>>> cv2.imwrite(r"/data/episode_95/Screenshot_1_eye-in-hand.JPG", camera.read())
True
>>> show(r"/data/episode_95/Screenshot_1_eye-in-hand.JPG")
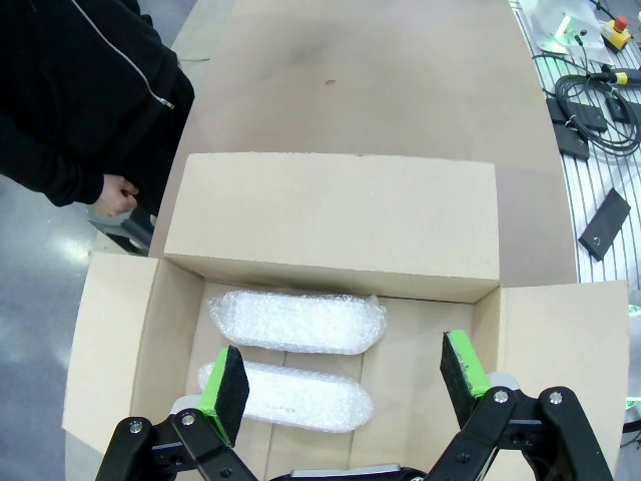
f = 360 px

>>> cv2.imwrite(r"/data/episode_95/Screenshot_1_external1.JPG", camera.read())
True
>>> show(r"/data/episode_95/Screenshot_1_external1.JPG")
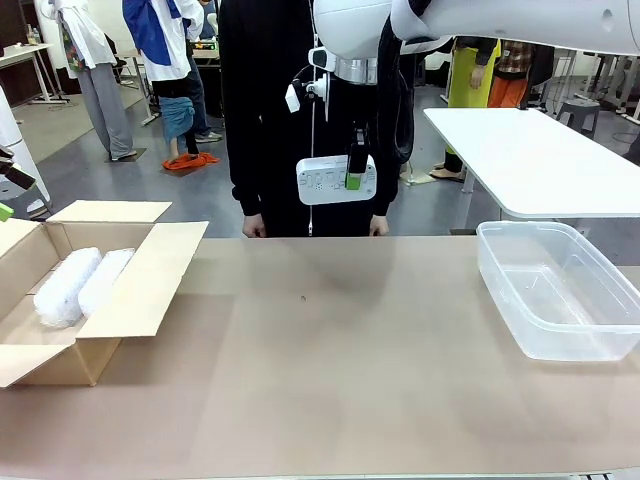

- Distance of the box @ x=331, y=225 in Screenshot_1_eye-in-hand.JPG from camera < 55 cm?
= yep
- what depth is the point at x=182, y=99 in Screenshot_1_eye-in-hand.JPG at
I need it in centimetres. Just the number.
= 71.7
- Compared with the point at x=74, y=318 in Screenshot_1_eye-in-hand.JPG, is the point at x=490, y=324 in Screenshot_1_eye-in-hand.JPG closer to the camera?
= yep
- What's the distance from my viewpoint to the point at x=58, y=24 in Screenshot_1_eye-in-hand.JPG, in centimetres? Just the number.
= 37.4
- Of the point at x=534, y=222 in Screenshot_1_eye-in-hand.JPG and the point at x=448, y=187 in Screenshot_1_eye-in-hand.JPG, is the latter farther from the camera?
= nope
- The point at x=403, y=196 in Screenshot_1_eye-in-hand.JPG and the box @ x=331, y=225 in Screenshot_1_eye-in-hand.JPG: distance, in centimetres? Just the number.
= 7.5
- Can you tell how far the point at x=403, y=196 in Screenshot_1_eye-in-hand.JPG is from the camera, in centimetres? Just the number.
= 34.2
